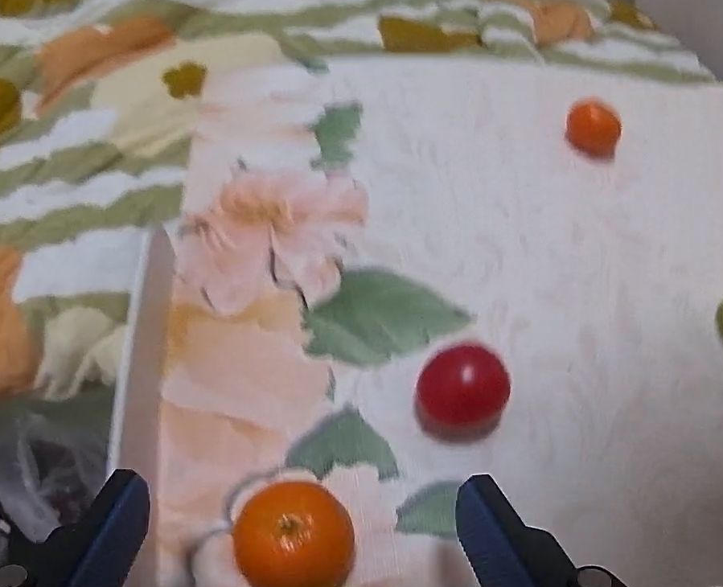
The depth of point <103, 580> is 7.3cm.
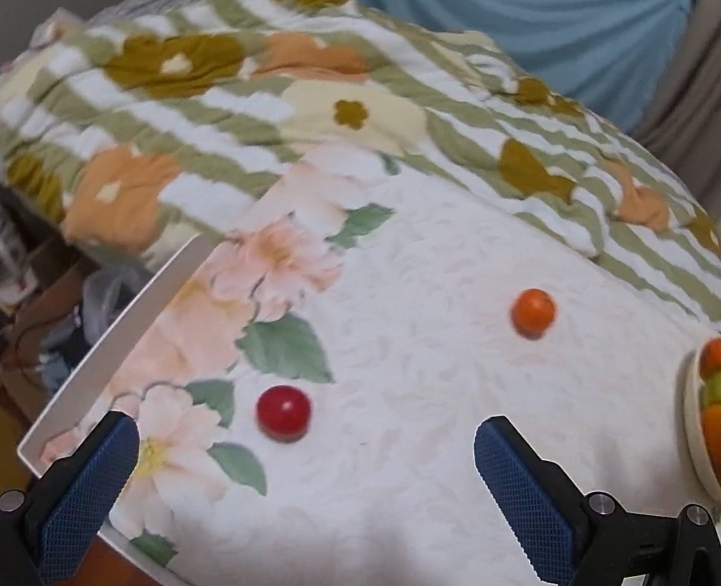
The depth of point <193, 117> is 69.3cm.
